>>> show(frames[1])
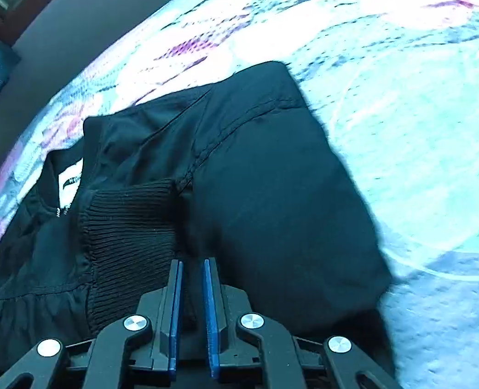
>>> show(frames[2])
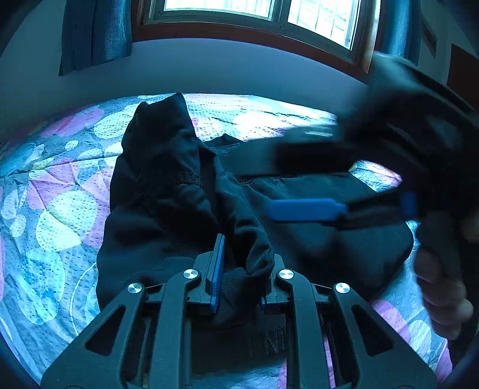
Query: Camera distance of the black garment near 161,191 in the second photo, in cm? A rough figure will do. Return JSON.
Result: {"estimate_cm": 15}
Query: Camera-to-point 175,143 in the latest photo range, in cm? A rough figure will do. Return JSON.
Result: {"estimate_cm": 16}
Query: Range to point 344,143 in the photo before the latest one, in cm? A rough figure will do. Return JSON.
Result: {"estimate_cm": 16}
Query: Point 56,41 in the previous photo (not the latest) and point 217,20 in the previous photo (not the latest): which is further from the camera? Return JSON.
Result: {"estimate": "point 56,41 in the previous photo (not the latest)"}
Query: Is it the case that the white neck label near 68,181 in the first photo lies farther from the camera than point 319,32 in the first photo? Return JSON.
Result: {"estimate": true}
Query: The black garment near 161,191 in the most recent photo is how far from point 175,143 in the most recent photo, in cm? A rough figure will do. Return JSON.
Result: {"estimate_cm": 5}
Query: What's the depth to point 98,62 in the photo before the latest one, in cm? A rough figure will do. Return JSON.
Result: {"estimate_cm": 48}
